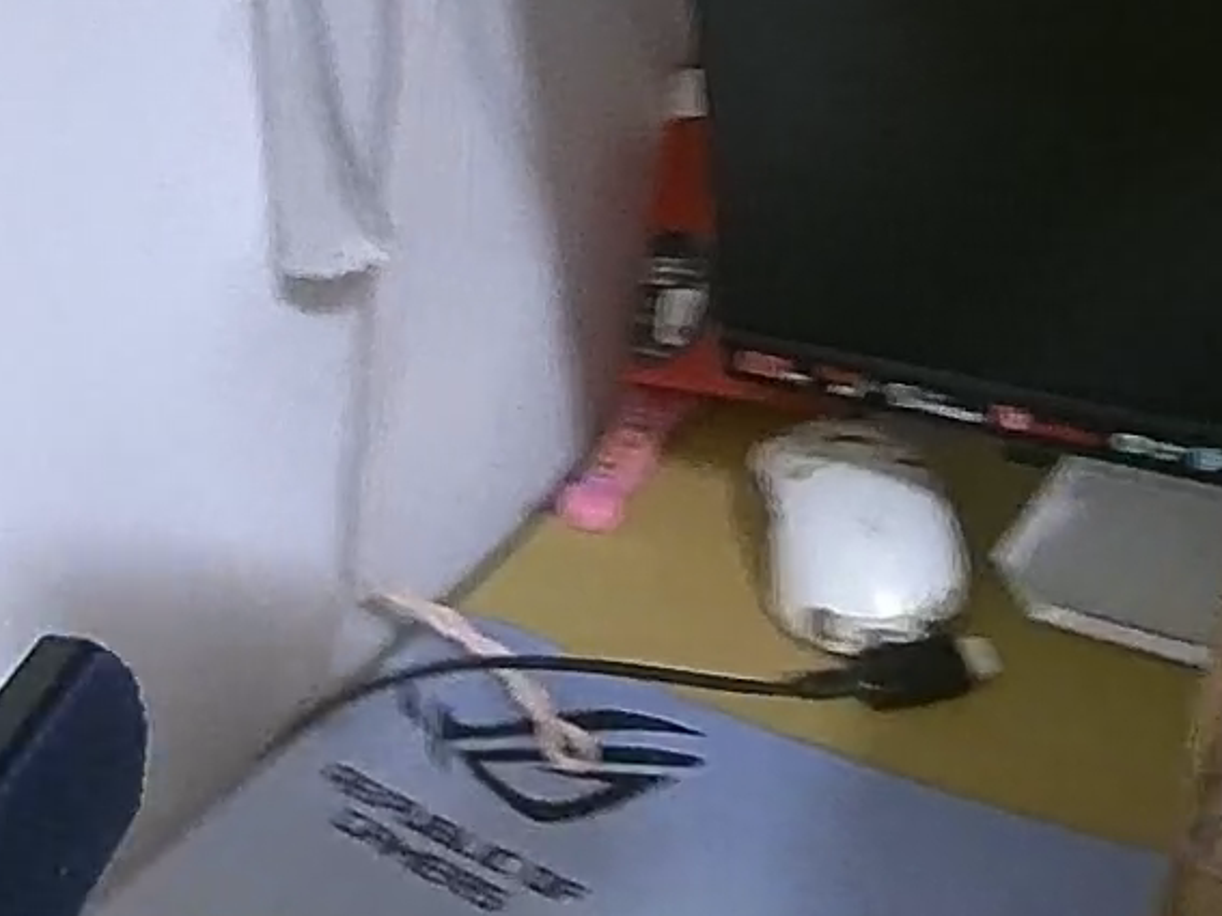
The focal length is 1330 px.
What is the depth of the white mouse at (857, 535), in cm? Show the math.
Real size ≈ 6.4 cm
Edge pixels: (767, 551), (956, 519)
Size in pixels = sqrt((956 - 767)^2 + (551 - 519)^2) = 192 px
Distance from the camera = focal length * real size / size in pixels = 1330 * 6.4 / 192 = 44.3 cm
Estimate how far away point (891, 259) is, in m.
0.36
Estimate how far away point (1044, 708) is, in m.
0.39
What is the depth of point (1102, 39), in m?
0.30
